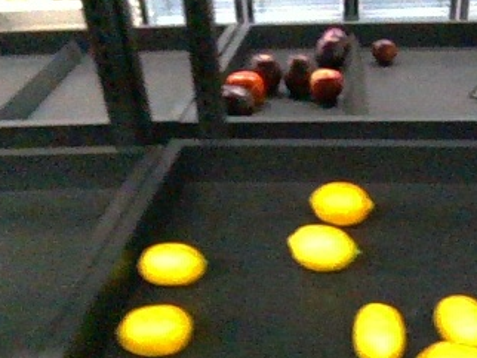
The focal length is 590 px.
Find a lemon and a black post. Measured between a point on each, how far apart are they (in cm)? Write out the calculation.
Lemon: pixel (156, 330), depth ≈ 67.0 cm
Black post: pixel (104, 42), depth ≈ 86.6 cm
Gap in the image plane ≈ 42.3 cm
Depth gap = 86.6 - 67.0 = 19.6 cm
Total distance = sqrt(gap in the image plane^2 + depth gap^2) = sqrt(42.3^2 + 19.6^2) = 46.6 cm
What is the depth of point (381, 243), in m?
0.863
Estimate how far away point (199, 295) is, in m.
0.771
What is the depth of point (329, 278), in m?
0.799
